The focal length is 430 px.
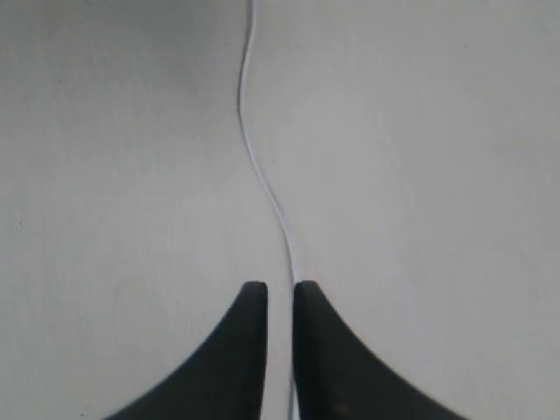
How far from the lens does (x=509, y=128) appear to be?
23.2 centimetres

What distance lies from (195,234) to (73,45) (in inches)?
3.82

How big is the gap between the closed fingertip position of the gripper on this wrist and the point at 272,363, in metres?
0.072

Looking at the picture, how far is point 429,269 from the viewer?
20.5cm

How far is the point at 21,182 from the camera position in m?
0.173

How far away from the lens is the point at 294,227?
194 mm

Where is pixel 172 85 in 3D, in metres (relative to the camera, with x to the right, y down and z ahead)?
(-0.047, -0.048, 0.194)

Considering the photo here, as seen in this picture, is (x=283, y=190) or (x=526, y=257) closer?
(x=283, y=190)

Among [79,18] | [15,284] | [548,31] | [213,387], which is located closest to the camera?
[213,387]

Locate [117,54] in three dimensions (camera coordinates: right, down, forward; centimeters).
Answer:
(-7.1, -6.1, 19.0)

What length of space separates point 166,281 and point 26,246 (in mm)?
55

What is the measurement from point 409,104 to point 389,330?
4.37 inches

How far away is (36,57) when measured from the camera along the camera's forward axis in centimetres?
18.2

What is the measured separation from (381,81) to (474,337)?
0.430ft

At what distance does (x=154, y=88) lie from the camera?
19.1cm

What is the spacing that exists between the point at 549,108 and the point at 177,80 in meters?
0.200

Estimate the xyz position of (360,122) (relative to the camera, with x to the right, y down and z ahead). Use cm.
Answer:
(4.0, -3.4, 21.2)

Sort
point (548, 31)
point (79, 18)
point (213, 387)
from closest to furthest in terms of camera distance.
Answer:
1. point (213, 387)
2. point (79, 18)
3. point (548, 31)

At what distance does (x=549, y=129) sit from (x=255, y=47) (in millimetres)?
166

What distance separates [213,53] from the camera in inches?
7.90

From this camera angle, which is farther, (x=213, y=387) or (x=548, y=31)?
(x=548, y=31)

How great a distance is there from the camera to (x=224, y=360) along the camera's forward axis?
0.078m

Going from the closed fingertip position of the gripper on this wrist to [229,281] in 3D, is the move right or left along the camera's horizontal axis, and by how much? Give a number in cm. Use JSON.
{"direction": "left", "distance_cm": 2.2}

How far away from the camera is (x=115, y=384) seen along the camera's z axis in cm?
16.7

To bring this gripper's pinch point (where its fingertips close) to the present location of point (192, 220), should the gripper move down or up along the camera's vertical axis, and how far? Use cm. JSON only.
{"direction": "up", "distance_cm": 2.2}

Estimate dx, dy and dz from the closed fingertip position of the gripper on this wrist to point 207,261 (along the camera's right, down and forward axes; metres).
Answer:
(-0.032, -0.005, 0.063)

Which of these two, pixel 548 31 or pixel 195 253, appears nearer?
pixel 195 253
